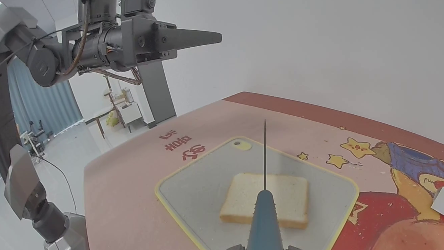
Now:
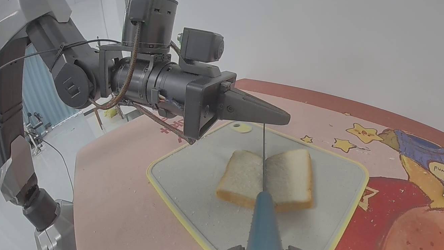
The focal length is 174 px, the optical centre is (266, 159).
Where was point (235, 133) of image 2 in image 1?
[236, 151]
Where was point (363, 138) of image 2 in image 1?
[356, 153]
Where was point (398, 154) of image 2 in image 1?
[389, 167]
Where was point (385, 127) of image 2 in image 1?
[378, 140]
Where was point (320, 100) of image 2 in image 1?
[317, 114]
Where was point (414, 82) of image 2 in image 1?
[406, 94]
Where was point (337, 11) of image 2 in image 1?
[331, 27]
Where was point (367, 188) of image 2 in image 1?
[357, 203]
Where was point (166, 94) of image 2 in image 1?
moved
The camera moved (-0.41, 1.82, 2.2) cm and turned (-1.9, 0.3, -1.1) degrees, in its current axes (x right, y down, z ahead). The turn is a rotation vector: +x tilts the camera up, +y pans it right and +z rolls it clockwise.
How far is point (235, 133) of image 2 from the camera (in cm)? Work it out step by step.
In image 1: (236, 151)
Lens distortion: small
Corrected for the turn = (236, 151) rotated by (1.9, -0.3, 1.1) degrees = (235, 145)
Disparity in y = 145 - 133 = 12 px
Pixels from centre = 145 - 159 = -14 px
Depth = (focal length · move down - pixels from centre · move ahead) / disparity = (174 · 1.82 - (-14) · 2.2) / 12 = (316.68 - (-30.8)) / 12 = 347.48 / 12 = 29.0 cm
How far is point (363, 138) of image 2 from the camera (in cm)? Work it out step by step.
In image 1: (356, 153)
Lens distortion: too large to triangulate
Depth ≈ 27.5 cm
